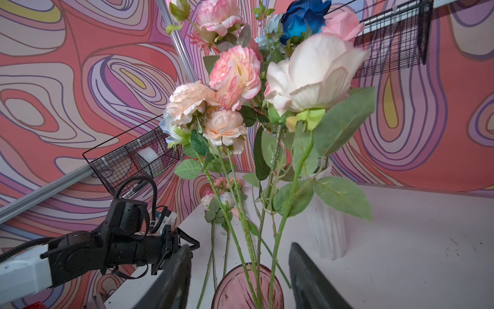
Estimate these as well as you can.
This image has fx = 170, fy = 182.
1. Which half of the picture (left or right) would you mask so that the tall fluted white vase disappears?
right
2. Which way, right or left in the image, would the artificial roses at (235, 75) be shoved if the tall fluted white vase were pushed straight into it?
left
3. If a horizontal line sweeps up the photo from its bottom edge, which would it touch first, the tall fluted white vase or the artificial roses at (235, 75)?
the tall fluted white vase
